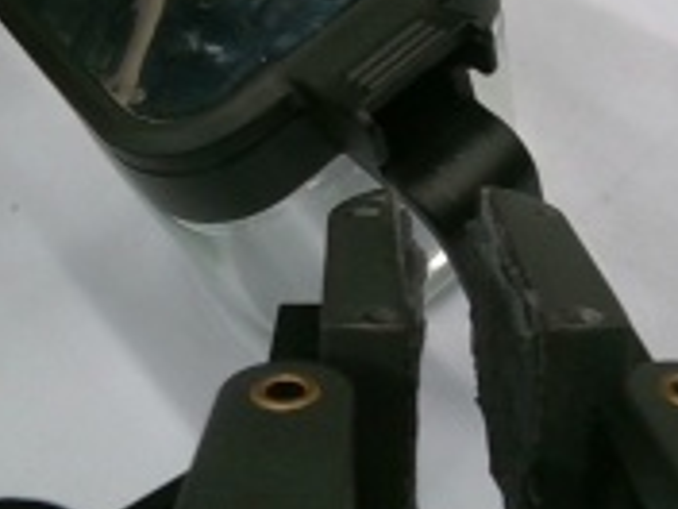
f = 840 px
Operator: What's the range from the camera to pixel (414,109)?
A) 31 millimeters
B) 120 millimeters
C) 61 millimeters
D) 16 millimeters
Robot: B
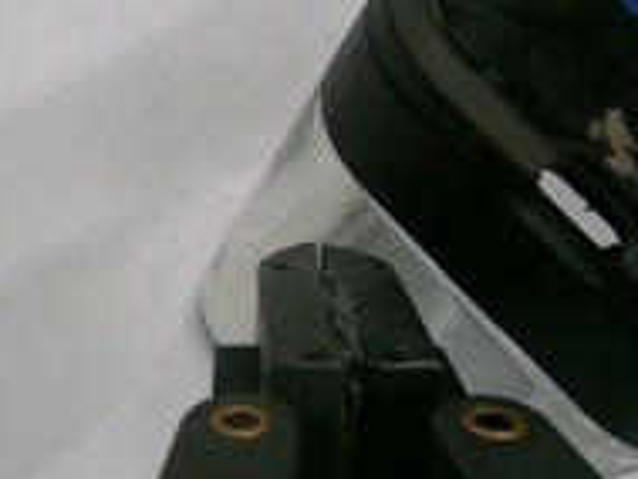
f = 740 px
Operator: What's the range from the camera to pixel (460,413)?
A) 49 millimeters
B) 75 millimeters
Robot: B
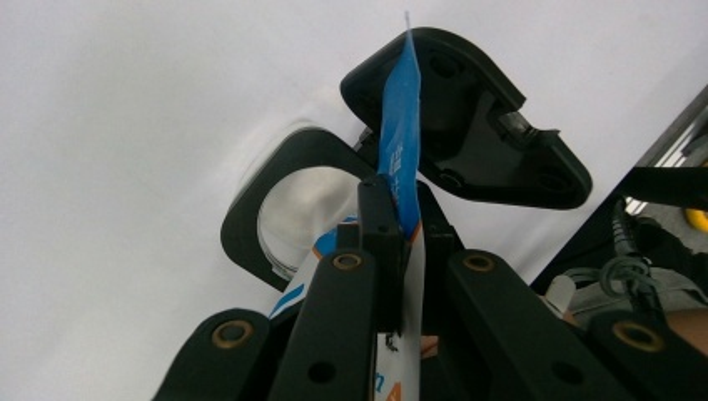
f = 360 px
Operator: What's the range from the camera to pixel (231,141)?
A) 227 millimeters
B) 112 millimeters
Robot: A
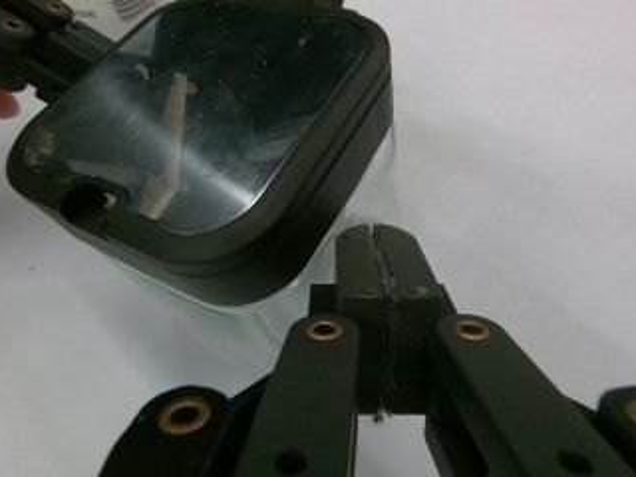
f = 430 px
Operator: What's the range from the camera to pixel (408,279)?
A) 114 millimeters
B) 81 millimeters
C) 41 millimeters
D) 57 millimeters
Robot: B
